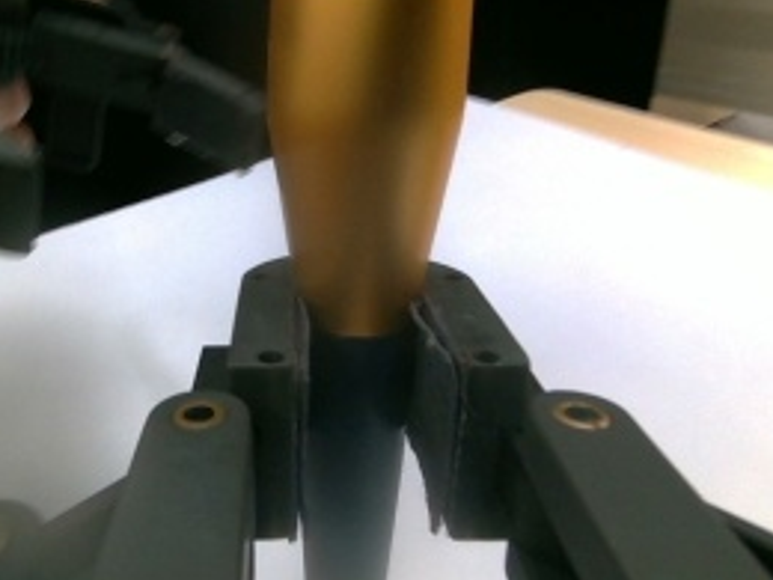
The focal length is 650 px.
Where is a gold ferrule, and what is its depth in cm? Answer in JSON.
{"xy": [370, 25], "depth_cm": 7.2}
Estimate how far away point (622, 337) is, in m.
0.284
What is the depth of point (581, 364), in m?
0.275
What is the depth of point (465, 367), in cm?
7.4
